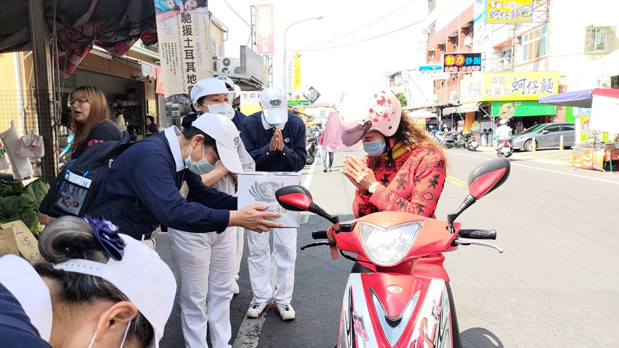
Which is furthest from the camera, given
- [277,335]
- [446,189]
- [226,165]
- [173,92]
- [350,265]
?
[446,189]

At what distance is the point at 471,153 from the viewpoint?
2586cm

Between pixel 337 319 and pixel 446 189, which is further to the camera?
pixel 446 189

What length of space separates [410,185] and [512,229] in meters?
5.39

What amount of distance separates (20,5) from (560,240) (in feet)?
24.1

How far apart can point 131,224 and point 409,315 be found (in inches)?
62.3

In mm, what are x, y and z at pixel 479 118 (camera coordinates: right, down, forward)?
(12984, -4235, 35000)

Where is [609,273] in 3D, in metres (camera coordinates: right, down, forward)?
(3.37, 1.12, 5.13)

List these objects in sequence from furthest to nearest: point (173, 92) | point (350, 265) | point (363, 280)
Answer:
1. point (350, 265)
2. point (173, 92)
3. point (363, 280)

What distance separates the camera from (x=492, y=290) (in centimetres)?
468

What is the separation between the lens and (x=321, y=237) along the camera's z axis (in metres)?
2.39

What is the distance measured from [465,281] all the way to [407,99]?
66006 mm

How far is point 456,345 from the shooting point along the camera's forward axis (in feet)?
7.00

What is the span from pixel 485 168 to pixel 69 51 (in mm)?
5599

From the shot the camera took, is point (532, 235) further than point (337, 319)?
Yes

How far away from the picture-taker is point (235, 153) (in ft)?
9.05

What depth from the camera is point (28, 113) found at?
802cm

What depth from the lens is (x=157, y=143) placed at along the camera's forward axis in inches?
99.6

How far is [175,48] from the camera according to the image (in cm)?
459

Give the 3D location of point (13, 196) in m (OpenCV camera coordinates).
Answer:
(-2.77, 0.21, 4.28)

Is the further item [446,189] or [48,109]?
[446,189]

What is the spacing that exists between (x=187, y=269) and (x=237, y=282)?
6.95ft

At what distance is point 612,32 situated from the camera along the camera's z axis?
26.2 metres
